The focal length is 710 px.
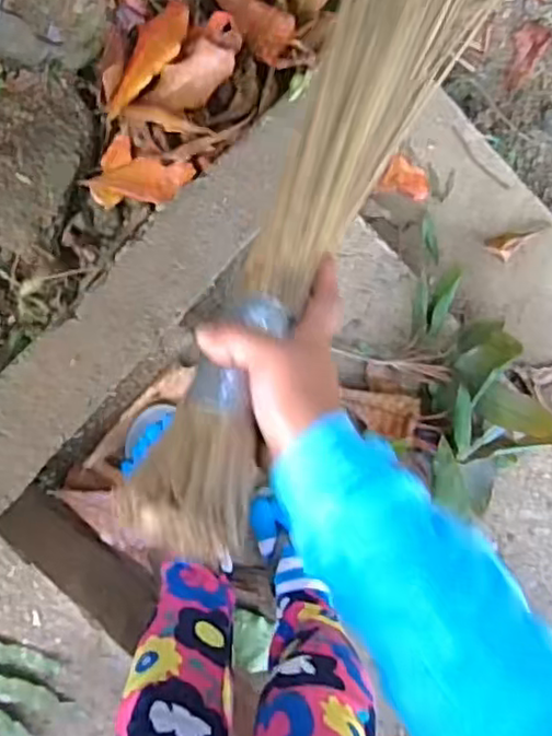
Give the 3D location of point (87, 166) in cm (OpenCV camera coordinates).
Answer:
(-30.9, -33.2, 108.9)

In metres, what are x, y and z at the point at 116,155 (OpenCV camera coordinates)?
(-0.261, -0.350, 1.091)

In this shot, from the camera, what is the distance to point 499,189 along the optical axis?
1.283 m

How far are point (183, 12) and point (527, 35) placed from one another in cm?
72.6

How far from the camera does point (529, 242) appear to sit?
1.301 meters

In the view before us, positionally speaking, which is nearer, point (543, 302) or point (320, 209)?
point (320, 209)

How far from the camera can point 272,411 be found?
16.14 inches

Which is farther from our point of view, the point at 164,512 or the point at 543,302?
the point at 543,302

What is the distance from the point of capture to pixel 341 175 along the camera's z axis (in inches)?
20.09

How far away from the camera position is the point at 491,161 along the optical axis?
1.277m

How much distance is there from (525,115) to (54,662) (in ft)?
4.165

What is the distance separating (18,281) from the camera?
103.6 cm

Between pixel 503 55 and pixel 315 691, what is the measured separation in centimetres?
123.3

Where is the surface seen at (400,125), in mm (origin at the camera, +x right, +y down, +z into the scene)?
(100, -202, 563)

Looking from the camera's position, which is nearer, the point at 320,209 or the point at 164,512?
the point at 164,512

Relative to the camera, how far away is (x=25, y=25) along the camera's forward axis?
3.272ft

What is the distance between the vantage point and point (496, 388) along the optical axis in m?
1.098

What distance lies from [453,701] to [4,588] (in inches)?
24.93

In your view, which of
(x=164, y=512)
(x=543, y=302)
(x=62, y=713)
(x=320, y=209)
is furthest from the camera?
(x=543, y=302)

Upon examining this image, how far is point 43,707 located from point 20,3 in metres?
0.952

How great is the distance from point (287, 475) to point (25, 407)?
1.689ft

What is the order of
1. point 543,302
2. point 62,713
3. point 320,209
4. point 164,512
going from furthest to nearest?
point 543,302 → point 62,713 → point 320,209 → point 164,512

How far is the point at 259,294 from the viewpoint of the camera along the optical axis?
0.457 m
